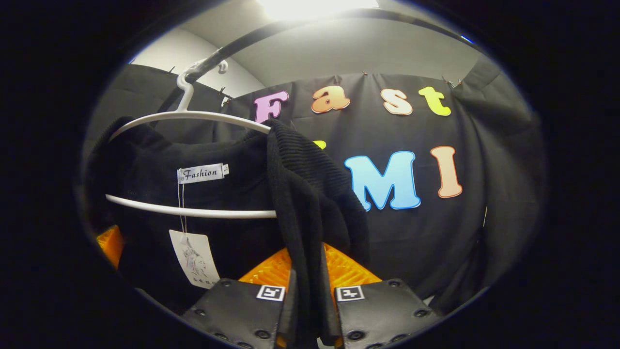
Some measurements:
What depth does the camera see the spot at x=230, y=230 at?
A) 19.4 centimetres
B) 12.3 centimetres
B)
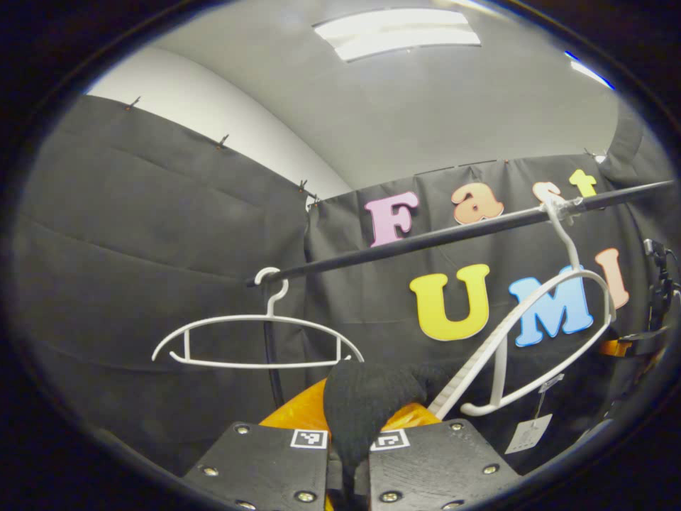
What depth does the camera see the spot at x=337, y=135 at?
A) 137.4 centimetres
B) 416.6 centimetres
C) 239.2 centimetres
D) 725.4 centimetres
C)
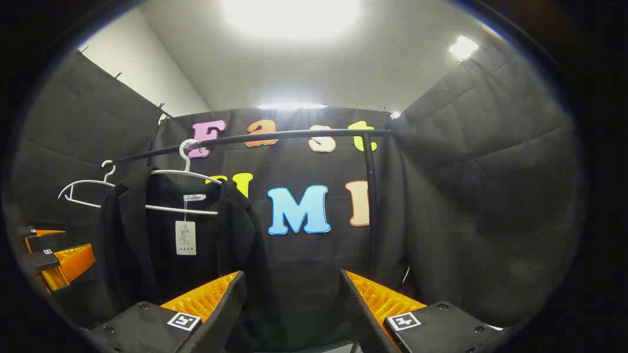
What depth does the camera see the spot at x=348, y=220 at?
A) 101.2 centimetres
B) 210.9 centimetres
A)
